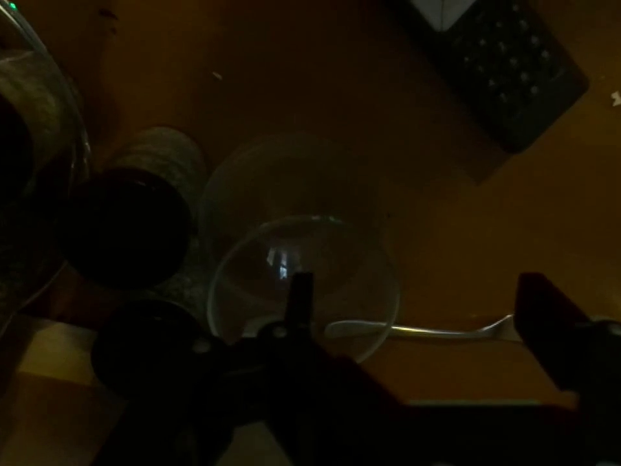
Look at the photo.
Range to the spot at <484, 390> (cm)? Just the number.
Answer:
34.9
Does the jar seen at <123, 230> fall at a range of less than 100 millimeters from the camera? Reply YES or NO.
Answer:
NO.
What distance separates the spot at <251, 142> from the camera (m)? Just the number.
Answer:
0.253
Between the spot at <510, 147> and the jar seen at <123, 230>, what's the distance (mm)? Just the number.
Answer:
193
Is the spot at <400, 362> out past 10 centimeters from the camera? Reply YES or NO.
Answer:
YES.
